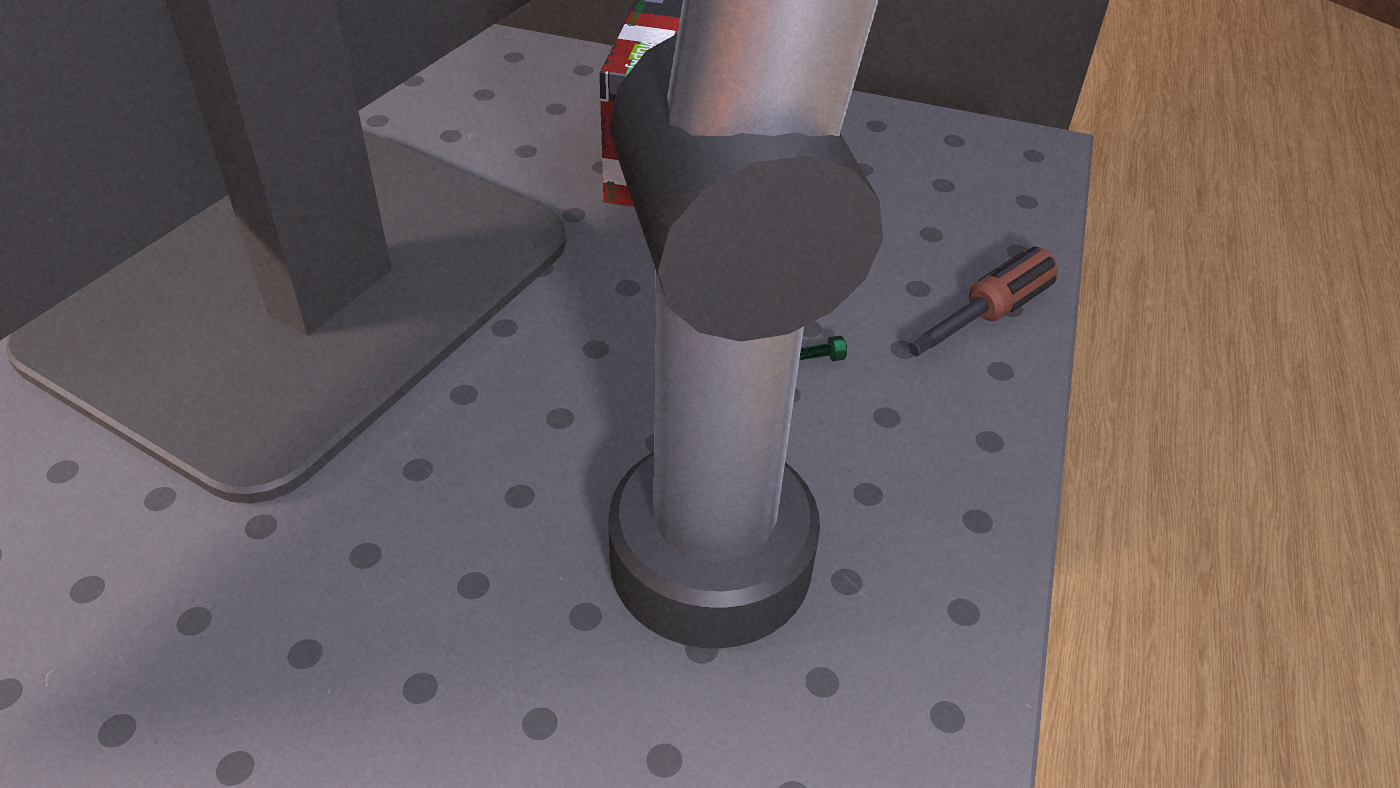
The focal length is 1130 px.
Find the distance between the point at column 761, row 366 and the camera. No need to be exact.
~33cm
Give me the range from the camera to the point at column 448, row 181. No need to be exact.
~59cm
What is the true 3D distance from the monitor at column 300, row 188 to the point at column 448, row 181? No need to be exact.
~13cm
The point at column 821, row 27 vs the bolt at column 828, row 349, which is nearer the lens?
the point at column 821, row 27
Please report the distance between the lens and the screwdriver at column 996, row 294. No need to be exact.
~53cm
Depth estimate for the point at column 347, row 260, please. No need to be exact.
~51cm
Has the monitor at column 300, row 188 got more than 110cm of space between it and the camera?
no
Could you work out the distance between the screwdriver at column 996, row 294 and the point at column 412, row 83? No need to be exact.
~37cm
